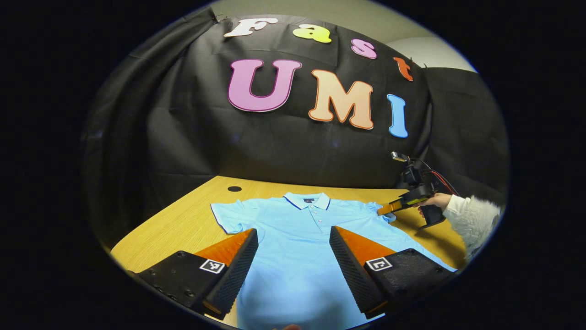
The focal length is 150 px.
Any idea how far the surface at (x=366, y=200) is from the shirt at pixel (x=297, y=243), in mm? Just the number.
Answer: 364
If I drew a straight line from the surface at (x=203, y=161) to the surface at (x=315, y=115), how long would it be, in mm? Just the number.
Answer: 537
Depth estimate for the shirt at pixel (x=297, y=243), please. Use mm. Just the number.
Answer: 263
